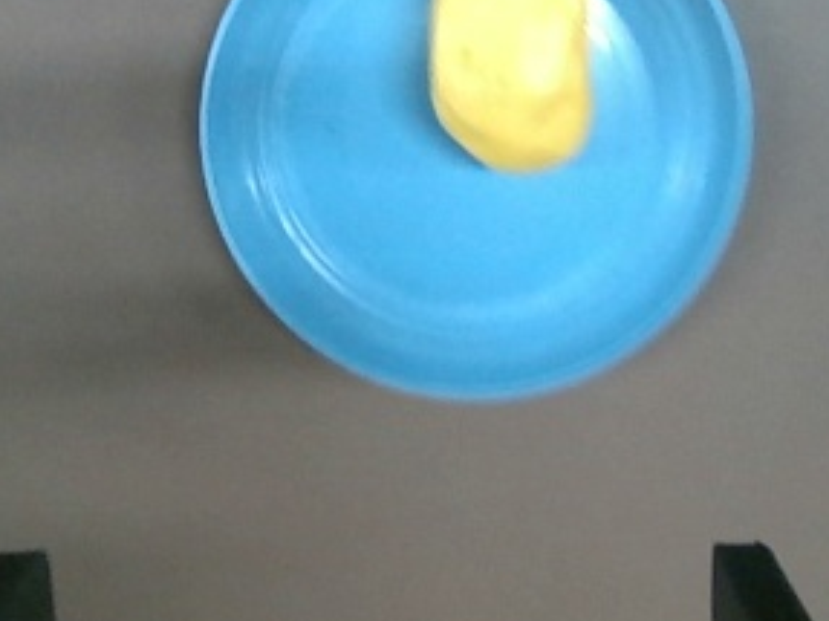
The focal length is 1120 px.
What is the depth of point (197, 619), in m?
0.453
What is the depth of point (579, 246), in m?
0.421
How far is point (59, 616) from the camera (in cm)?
45.3
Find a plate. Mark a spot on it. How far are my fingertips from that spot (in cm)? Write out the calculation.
Where the fingertips would meet: pixel (384, 567), depth ~ 16.4 cm
Plate: pixel (440, 272), depth ~ 42.2 cm
Forward = object depth - fingertip depth = 42.2 - 16.4 = 25.8 cm
Right of the fingertips ~ 0.4 cm
Down from the fingertips ~ -1.7 cm
Straight-line distance = sqrt(forward**2 + right**2 + down**2) = sqrt(25.8**2 + 0.4**2 + (-1.7)**2) = 25.9 cm
